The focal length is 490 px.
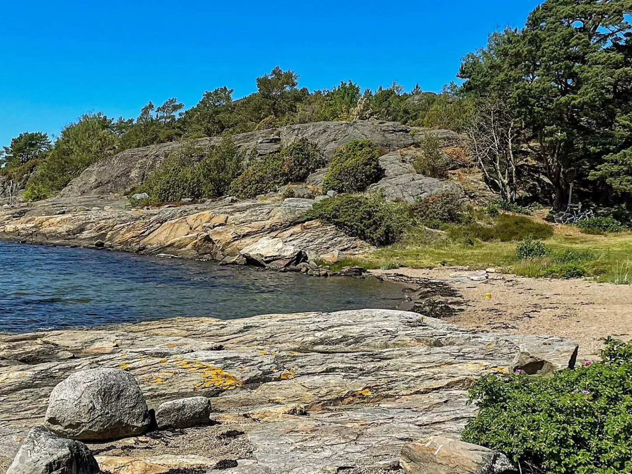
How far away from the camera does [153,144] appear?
245 ft

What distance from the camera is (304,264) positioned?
30.1 meters

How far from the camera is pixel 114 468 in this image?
516cm

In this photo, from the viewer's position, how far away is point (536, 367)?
7959 millimetres

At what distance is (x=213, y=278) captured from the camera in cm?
2674

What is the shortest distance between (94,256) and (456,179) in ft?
109

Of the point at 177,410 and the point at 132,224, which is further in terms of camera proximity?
the point at 132,224

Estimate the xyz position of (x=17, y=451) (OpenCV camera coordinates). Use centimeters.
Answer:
(-317, 228, 521)

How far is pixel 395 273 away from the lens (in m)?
27.1

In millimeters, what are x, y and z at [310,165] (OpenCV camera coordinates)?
(-648, -7820, 54372)

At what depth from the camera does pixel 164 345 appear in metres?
11.3

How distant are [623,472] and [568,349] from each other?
4971mm

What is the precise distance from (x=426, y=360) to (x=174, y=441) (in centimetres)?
534

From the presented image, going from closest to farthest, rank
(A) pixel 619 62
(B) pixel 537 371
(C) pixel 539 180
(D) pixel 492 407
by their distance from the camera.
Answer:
(D) pixel 492 407
(B) pixel 537 371
(A) pixel 619 62
(C) pixel 539 180

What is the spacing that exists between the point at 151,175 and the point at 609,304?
54043mm

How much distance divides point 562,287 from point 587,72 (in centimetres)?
2297

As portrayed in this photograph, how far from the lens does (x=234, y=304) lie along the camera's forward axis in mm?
19744

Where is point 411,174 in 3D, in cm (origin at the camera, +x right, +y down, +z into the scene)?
(907, -591, 4710)

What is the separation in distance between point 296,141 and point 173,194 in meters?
14.7

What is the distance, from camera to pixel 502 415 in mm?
5123

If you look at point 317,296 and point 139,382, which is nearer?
point 139,382

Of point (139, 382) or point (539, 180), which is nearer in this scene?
point (139, 382)

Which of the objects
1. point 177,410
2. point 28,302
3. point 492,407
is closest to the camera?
point 492,407
